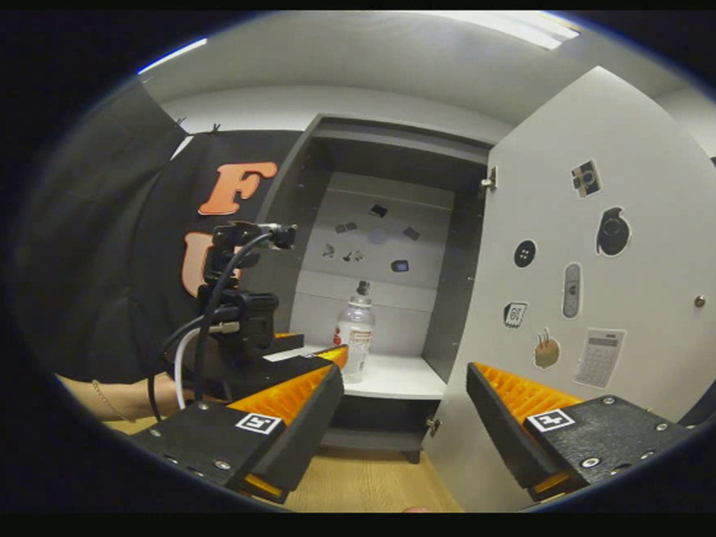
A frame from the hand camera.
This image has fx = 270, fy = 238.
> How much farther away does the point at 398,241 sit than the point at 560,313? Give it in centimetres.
58.7
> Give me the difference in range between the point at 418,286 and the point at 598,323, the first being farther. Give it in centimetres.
62.1
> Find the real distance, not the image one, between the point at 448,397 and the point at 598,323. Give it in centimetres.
36.0
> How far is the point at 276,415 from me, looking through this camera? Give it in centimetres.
8.9
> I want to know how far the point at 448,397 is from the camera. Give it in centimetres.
41.2
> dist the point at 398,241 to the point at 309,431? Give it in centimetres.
72.2
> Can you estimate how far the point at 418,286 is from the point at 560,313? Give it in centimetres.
56.8
